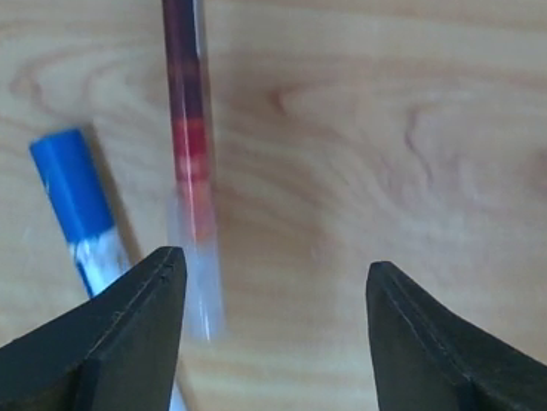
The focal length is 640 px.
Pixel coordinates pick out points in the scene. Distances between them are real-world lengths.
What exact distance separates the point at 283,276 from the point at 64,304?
2.72 inches

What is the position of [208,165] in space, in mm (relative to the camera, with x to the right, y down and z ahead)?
(-19, -12, 190)

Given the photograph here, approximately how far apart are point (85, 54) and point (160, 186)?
0.145 feet

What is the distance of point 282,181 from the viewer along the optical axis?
19.3 centimetres

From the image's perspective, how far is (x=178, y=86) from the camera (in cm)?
18.3

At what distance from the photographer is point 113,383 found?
8.8 cm

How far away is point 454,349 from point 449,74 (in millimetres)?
115

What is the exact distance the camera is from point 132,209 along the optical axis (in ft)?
0.638

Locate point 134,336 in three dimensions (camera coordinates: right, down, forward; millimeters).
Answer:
(-21, 20, 99)

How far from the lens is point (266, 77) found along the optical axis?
18.7 cm

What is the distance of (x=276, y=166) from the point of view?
192 mm

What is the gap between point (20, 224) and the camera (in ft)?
0.641

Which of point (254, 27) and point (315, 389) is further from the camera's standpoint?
point (315, 389)

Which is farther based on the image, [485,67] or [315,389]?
[315,389]

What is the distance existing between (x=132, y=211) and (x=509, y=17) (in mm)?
125

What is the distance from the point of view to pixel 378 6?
0.183 meters

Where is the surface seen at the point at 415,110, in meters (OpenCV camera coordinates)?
(0.042, -0.028, 0.189)

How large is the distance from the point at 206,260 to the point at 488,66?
0.102 metres

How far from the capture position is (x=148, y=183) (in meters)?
0.193
